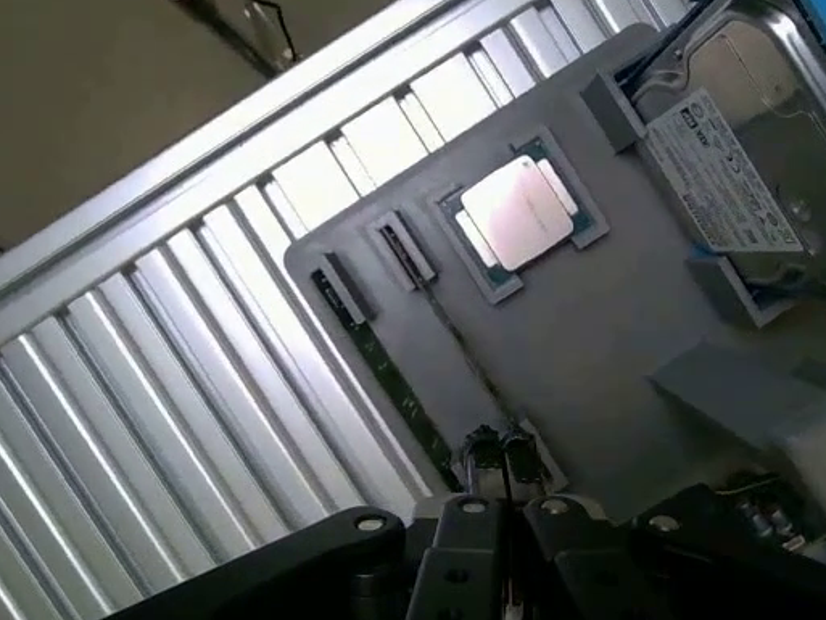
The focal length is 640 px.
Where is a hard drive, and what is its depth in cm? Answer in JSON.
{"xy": [791, 182], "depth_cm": 18.6}
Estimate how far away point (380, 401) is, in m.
0.303
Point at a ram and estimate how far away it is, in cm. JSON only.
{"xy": [392, 371], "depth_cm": 29.3}
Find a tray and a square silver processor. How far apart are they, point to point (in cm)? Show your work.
Tray: at (612, 319), depth ≈ 29.9 cm
Square silver processor: at (516, 206), depth ≈ 28.4 cm
Difference across the image ≈ 7.0 cm
Depth difference = 29.9 - 28.4 = 1.5 cm
Straight-line distance = √(difference across the image² + depth difference²) = √(7.0² + 1.5²) = 7.2 cm
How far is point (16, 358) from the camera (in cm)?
31.0
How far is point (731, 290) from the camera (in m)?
0.265
